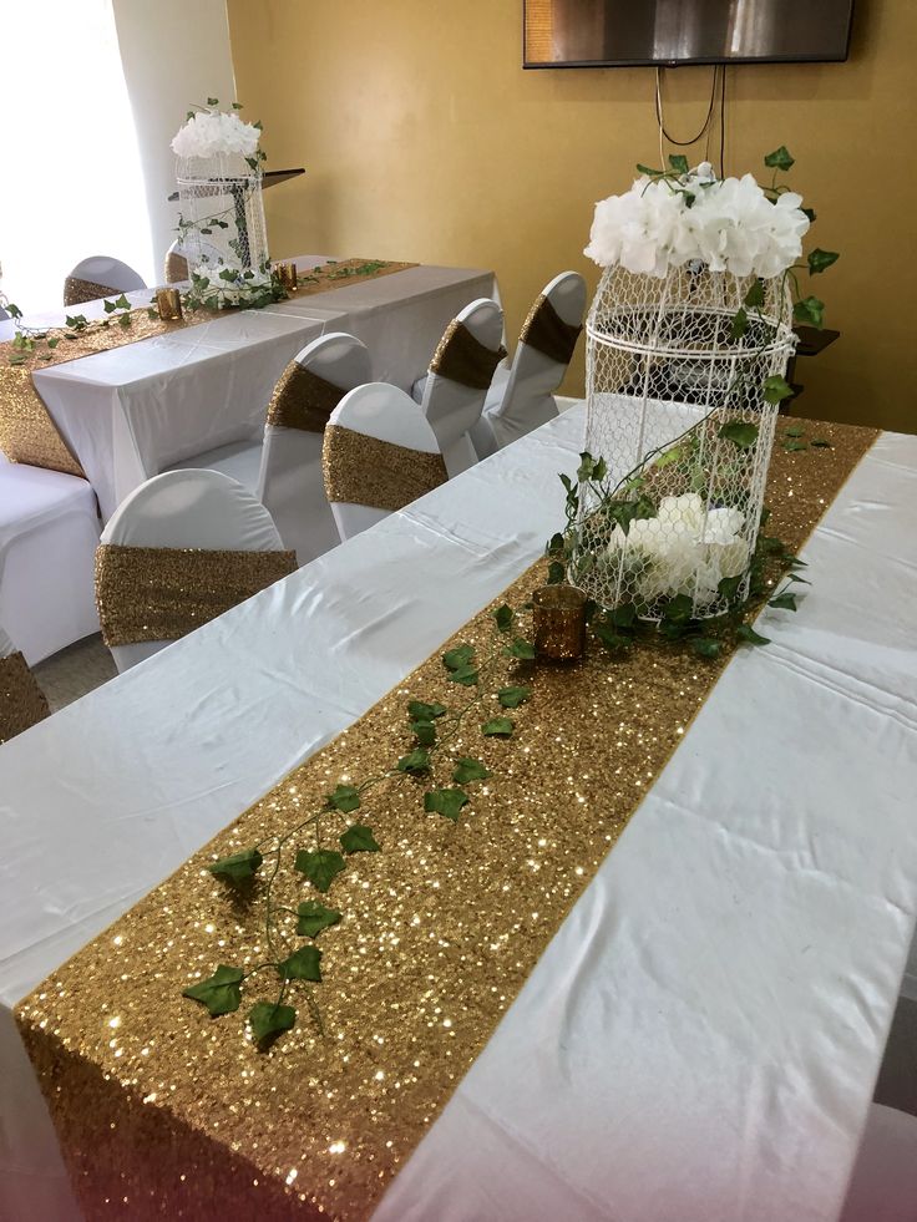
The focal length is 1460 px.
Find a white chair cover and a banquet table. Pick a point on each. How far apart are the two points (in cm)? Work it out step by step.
White chair cover: pixel (303, 454), depth ~ 377.5 cm
Banquet table: pixel (233, 369), depth ~ 409.5 cm
Difference across the image ~ 35.6 cm
Depth difference = 409.5 - 377.5 = 32.0 cm
Distance = sqrt(difference across the image**2 + depth difference**2) = sqrt(35.6**2 + 32.0**2) = 47.9 cm
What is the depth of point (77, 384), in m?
3.796
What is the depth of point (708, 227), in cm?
226.0
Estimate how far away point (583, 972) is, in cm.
195.7
